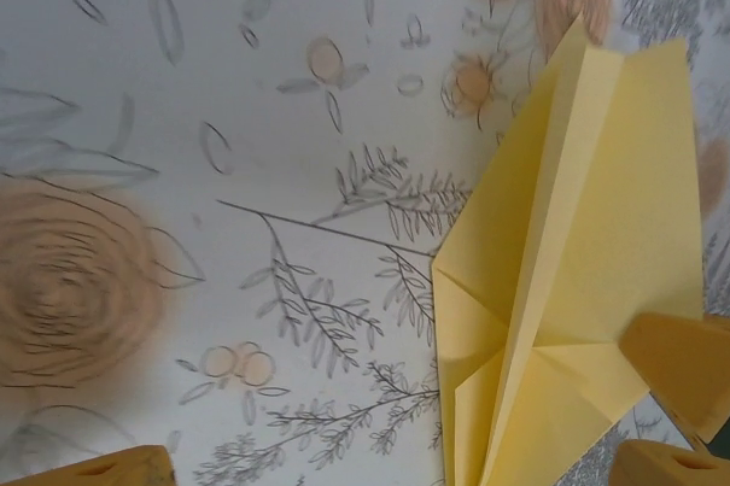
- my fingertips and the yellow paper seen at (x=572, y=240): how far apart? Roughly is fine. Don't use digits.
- Ten centimetres.
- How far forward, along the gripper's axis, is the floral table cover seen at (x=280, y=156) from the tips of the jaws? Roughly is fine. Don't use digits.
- Four centimetres.
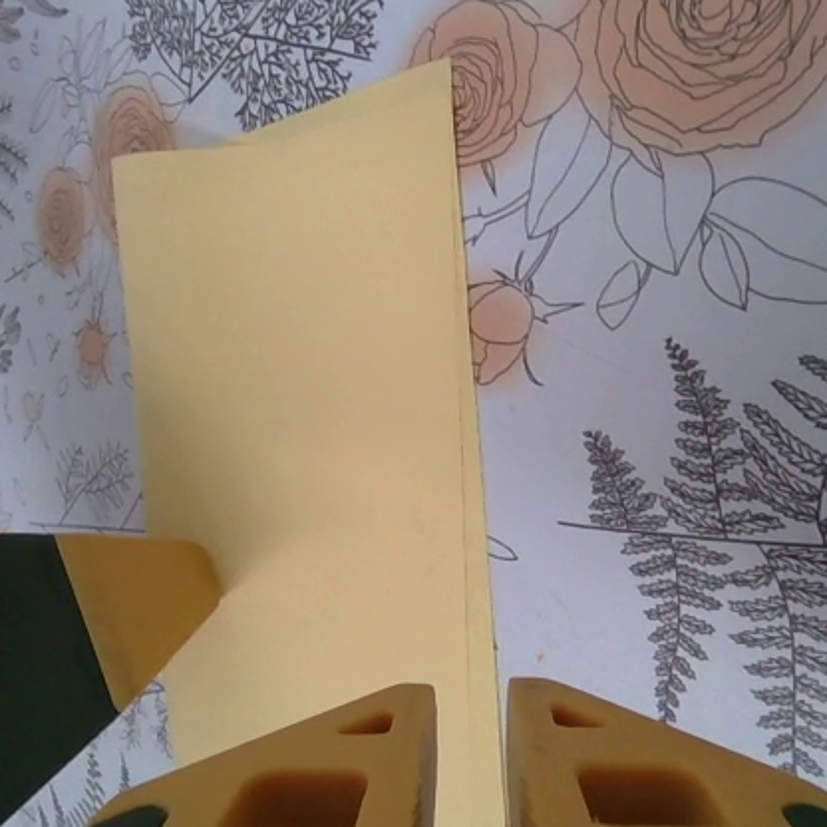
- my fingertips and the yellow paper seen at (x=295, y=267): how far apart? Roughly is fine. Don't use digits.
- Ten centimetres.
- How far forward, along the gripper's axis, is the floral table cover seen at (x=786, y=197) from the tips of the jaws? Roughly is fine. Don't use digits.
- Three centimetres.
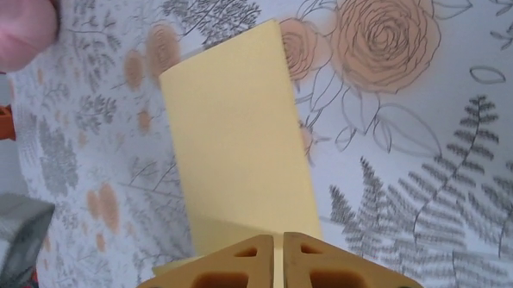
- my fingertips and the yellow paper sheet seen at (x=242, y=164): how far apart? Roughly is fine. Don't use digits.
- Nine centimetres.
